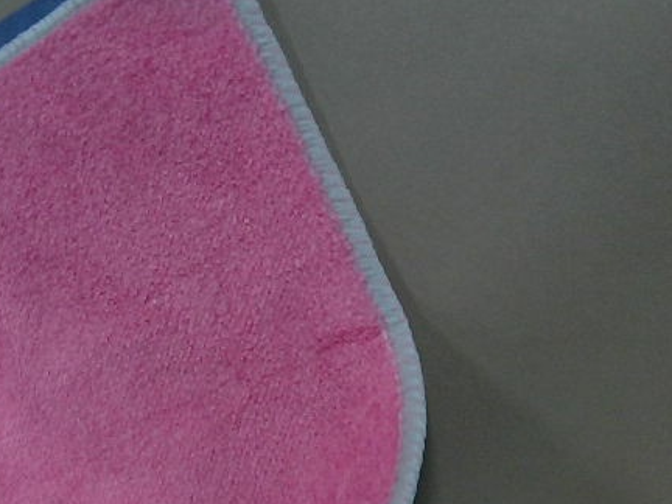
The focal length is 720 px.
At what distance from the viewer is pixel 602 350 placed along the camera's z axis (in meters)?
0.193

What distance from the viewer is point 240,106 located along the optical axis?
20.8cm

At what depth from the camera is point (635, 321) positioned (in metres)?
0.191

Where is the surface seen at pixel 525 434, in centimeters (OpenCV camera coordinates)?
(5.1, 5.0, 19.7)

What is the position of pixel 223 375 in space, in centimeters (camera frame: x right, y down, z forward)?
(-3.3, 3.6, 20.7)

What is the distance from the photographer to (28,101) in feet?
0.729

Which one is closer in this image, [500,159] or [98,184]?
[500,159]

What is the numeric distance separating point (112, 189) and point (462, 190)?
103 mm

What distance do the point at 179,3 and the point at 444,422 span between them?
142mm

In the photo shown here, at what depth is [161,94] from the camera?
0.212 metres

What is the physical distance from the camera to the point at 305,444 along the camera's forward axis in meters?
0.204

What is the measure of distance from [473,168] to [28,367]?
14.9cm

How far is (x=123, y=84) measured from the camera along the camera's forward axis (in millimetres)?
215

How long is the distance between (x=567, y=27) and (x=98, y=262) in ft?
0.481

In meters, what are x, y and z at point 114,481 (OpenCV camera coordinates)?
(-0.069, 0.071, 0.215)

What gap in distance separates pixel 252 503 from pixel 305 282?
67mm

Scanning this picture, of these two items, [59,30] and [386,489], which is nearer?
[386,489]

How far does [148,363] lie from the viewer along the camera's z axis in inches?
8.34

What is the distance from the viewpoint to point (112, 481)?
21.5 cm

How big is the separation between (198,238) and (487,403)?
9.4cm

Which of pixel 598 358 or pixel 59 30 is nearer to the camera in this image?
pixel 598 358
